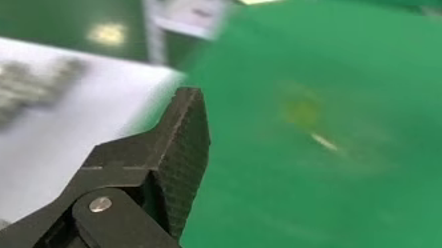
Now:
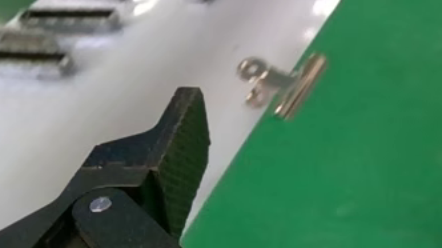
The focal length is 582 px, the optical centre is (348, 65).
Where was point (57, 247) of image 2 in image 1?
on the gripper
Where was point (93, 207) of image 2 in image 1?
on the gripper
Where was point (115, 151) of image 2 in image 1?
on the gripper
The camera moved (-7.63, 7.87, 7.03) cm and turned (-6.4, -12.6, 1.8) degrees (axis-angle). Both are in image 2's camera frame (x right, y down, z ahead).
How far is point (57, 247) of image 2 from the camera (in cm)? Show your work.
In image 1: it moves with the camera, so can't triangulate
Estimated depth ≈ 10.2 cm
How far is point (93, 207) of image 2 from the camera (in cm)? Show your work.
In image 1: it moves with the camera, so can't triangulate
Estimated depth ≈ 10.6 cm
